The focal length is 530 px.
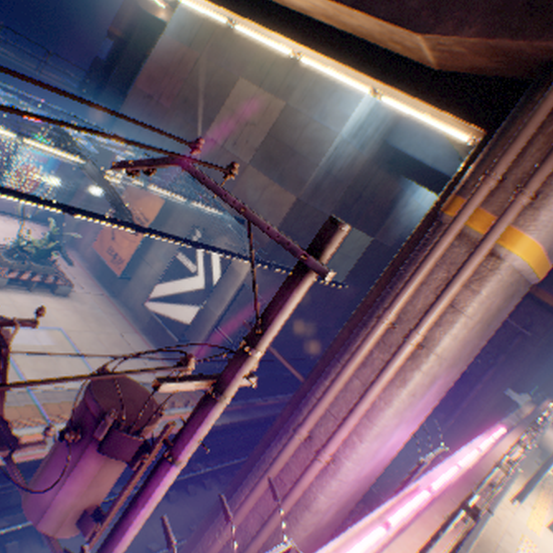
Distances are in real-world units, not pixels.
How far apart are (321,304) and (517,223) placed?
21.6 metres

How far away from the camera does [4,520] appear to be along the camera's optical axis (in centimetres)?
1305

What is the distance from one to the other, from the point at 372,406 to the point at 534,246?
3.62m

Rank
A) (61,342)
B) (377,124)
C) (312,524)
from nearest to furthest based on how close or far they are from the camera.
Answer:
(312,524), (61,342), (377,124)

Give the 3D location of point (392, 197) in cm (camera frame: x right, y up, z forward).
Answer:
(586, 422, 2806)

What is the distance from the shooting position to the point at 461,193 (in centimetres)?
889

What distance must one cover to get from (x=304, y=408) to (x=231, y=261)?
1332 centimetres

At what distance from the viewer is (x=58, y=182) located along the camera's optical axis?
26.9m

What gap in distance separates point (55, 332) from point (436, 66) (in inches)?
629

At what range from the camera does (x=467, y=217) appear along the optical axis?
8.63 metres

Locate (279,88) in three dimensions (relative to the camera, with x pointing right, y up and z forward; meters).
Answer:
(0.07, 8.17, 22.47)

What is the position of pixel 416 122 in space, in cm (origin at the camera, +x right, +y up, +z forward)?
(595, 672, 2326)

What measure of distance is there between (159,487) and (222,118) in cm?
2093

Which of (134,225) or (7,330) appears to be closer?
(7,330)

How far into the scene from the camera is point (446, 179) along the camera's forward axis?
23.4 metres

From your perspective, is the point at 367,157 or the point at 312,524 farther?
the point at 367,157

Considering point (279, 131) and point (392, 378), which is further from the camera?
point (279, 131)

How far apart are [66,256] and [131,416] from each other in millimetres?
22416

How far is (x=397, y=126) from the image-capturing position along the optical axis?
77.7ft

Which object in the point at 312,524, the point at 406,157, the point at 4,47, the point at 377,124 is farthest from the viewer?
the point at 4,47

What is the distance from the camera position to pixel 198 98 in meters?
24.6

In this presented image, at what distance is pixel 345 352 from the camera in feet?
31.7

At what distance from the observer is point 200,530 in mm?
11576
